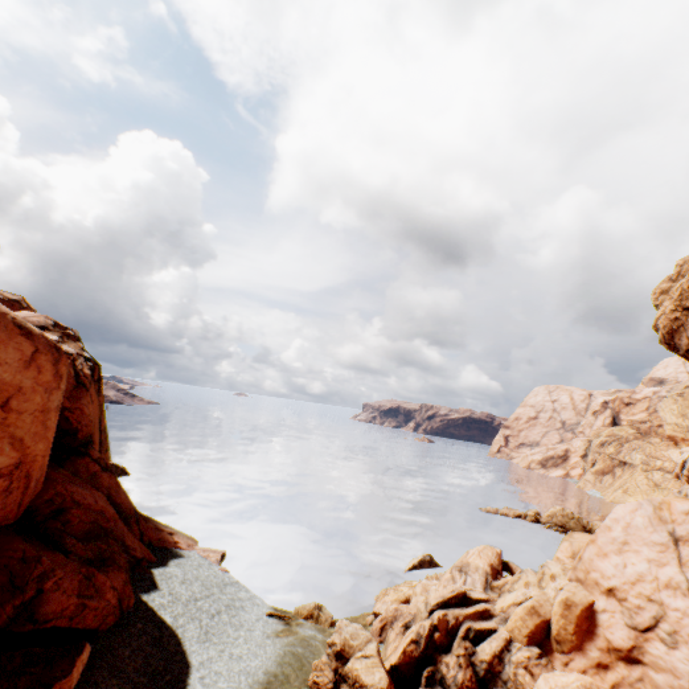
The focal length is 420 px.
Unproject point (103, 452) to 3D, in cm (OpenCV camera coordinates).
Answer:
(-2068, 944, 3601)

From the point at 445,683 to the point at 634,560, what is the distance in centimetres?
854

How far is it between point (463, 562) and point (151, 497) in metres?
33.6

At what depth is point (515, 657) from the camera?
15.6m

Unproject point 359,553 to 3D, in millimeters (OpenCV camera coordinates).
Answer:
(1226, 17853, 35332)

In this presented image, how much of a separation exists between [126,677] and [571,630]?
53.4 ft

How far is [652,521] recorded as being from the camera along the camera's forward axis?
15094 millimetres

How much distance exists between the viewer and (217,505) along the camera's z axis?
142 feet

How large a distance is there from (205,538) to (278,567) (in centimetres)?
740

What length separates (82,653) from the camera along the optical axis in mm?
11797

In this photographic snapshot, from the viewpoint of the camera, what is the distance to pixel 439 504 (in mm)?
58335

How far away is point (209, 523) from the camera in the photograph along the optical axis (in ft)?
124

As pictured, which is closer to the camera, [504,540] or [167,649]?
[167,649]

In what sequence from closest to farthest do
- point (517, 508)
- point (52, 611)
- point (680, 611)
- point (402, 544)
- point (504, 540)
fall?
1. point (680, 611)
2. point (52, 611)
3. point (402, 544)
4. point (504, 540)
5. point (517, 508)

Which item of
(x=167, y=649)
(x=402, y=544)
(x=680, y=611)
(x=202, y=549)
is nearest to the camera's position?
(x=680, y=611)

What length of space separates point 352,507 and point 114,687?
38.1 meters

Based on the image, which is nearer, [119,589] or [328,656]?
[328,656]

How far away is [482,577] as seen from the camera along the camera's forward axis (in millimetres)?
20666

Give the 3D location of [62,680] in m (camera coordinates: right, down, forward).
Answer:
(-7.36, 8.80, 10.75)

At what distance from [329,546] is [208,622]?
56.5ft

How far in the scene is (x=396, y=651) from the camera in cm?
1747

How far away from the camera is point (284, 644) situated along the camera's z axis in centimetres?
1973

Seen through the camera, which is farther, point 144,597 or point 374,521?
point 374,521
